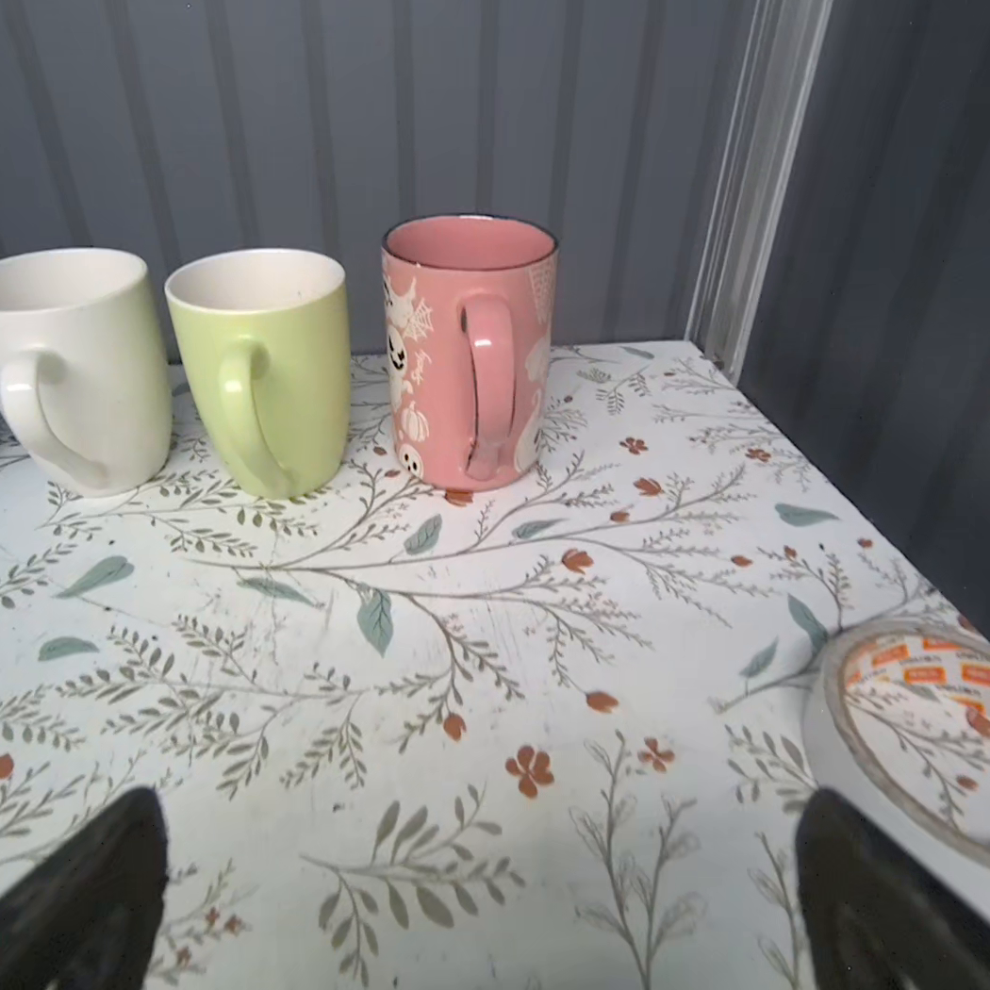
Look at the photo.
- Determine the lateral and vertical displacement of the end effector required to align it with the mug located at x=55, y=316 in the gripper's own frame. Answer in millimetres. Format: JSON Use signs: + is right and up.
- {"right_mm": -183, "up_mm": 20}
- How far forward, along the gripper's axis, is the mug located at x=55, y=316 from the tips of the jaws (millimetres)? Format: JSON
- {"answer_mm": 198}
